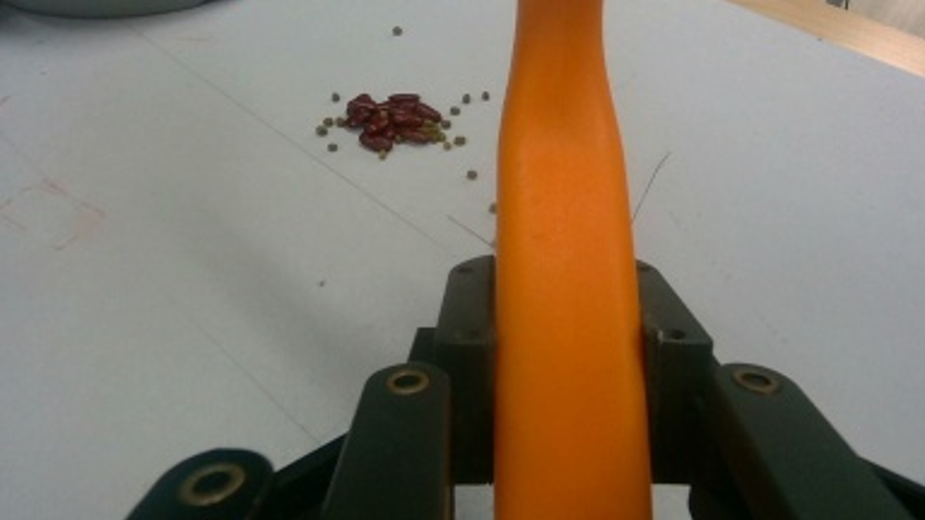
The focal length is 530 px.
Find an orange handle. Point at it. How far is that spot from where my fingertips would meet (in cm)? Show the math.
Where the fingertips would meet: at (543, 299), depth ≈ 11.2 cm
Orange handle: at (572, 432), depth ≈ 7.4 cm
Forward = object depth − fingertip depth = 7.4 − 11.2 = -3.8 cm
Right of the fingertips ≈ 0.1 cm
Down from the fingertips ≈ 1.7 cm
Total distance = √(forward² + right² + down²) = √((-3.8)² + 0.1² + 1.7²) = 4.2 cm
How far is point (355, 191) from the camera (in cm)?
25.0
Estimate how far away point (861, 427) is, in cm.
20.0
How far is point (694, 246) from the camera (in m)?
0.244
